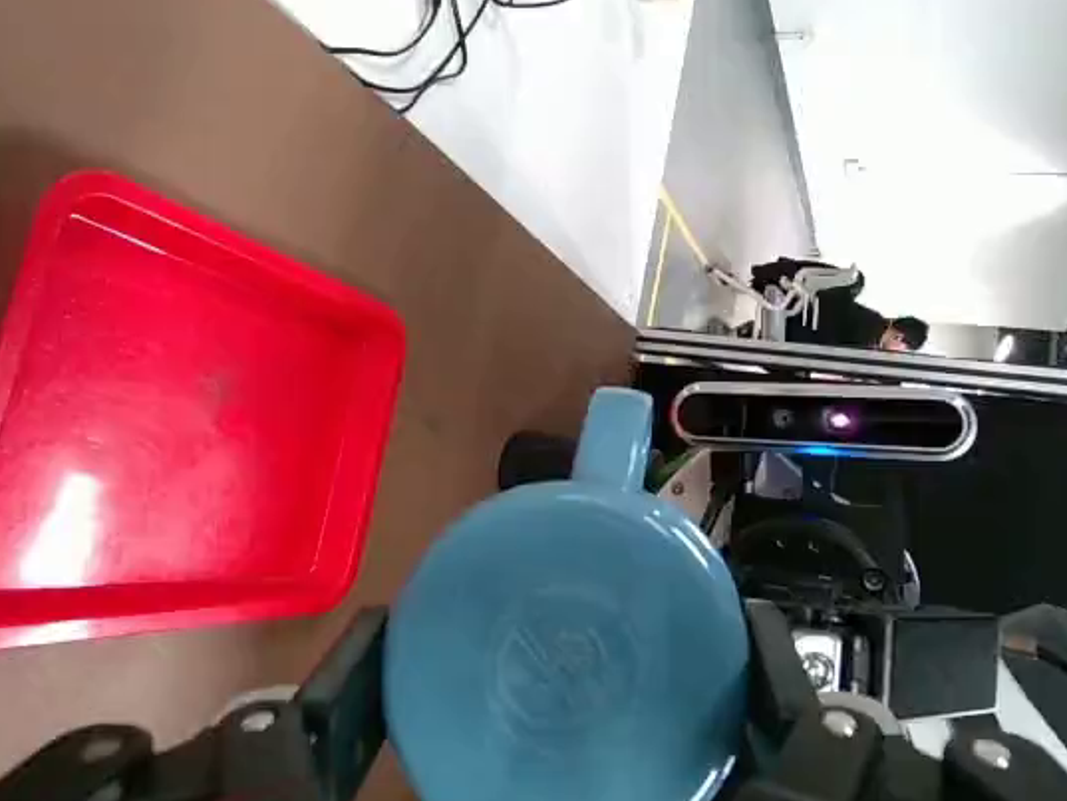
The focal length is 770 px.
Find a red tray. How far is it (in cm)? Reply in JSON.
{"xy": [189, 398], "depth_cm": 52.7}
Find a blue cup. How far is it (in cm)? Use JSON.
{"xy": [565, 662], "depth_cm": 13.0}
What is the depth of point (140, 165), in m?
0.475
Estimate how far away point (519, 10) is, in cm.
88.0
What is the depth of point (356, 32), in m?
0.638
